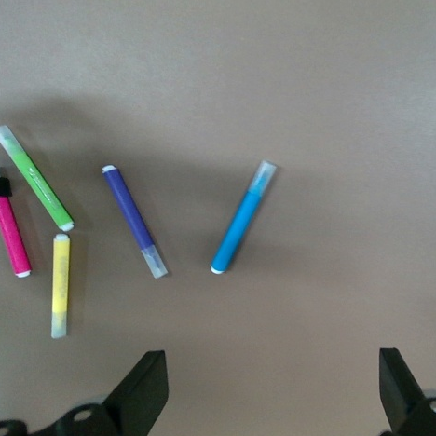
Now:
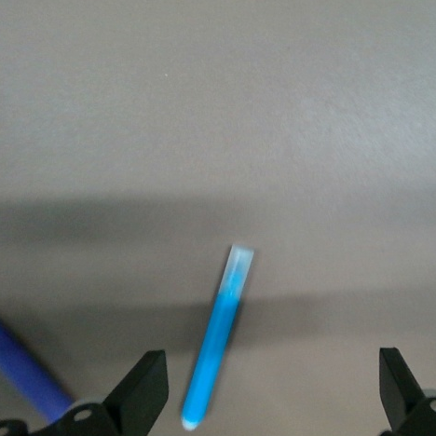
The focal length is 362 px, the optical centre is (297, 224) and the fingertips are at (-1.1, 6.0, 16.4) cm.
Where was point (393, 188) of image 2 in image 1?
[385, 142]
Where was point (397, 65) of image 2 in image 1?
[404, 50]
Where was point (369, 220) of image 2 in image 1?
[363, 162]
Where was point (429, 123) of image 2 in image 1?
[421, 97]
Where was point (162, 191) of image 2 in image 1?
[224, 114]
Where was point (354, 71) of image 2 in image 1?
[370, 50]
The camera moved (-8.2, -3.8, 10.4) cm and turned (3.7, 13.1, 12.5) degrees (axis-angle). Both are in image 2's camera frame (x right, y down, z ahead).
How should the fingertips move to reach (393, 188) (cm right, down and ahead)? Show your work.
Same point in image 1: (385, 142)
Lens distortion: small
Without the rotation = (385, 142) rotated by (-3.7, -13.1, -12.5) degrees = (284, 160)
Disparity in x = 284 − 393 = -109 px
Pixels from centre = 284 − 297 = -13 px
Depth = (focal length × move right − pixels from centre × move ahead) / disparity = (362 × (-8.2) − (-13) × 10.4) / (-109) = (-2968.4 − (-135.2)) / (-109) = -2833.2 / (-109) = 26.0 cm
Right of the camera = (x − centre x) × depth / focal length = (393 − 297) × 26.0 / 362 = 6.9 cm
Down from the camera = (y − centre y) × depth / focal length = (188 − 224) × 26.0 / 362 = -2.6 cm
Offset = (right, down, depth) − fingertips = (6.9, -2.6, 26.0) − (-1.1, 6.0, 16.4) = (8.0, -8.6, 9.6) cm
Would the fingertips close on that exact spot? no
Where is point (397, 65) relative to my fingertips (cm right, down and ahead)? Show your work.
Same point in image 1: (404, 50)
Lens distortion: small
Without the rotation = (404, 50) rotated by (-3.7, -13.1, -12.5) degrees = (282, 73)
Disparity in x = 282 − 397 = -115 px
Pixels from centre = 282 − 297 = -15 px
Depth = (focal length × move right − pixels from centre × move ahead) / disparity = (362 × (-8.2) − (-15) × 10.4) / (-115) = (-2968.4 − (-156)) / (-115) = -2812.4 / (-115) = 24.5 cm
Right of the camera = (x − centre x) × depth / focal length = (397 − 297) × 24.5 / 362 = 6.8 cm
Down from the camera = (y − centre y) × depth / focal length = (65 − 224) × 24.5 / 362 = -10.8 cm
Offset = (right, down, depth) − fingertips = (6.8, -10.8, 24.5) − (-1.1, 6.0, 16.4) = (7.9, -16.8, 8.1) cm
Would the fingertips close on that exact spot? no
